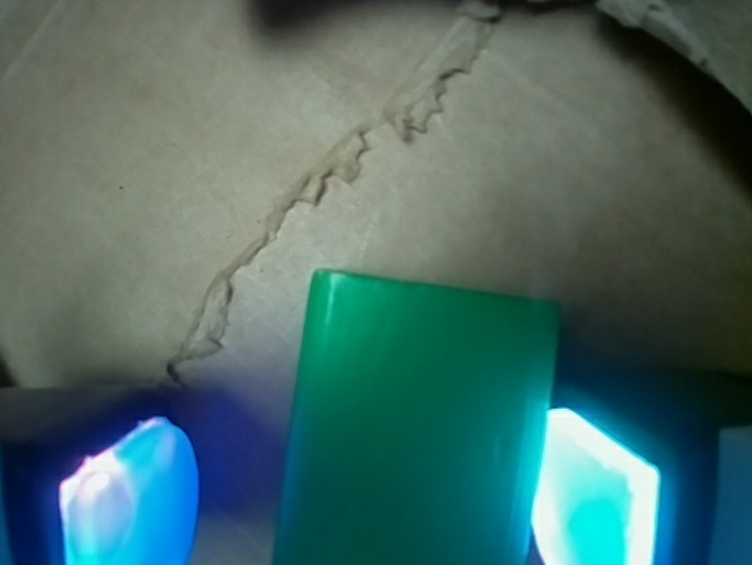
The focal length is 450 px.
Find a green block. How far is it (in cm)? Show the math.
Pixel: (426, 381)
Edges: (292, 424), (540, 458)
Size in the image = √((540 - 292)² + (458 - 424)²) = 250 px
True size ≈ 2.9 cm
Depth = focal length × true size / size in the image = 450 × 2.9 / 250 = 5.2 cm
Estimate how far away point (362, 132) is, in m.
0.071
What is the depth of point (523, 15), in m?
0.068
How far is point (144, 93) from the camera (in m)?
0.076
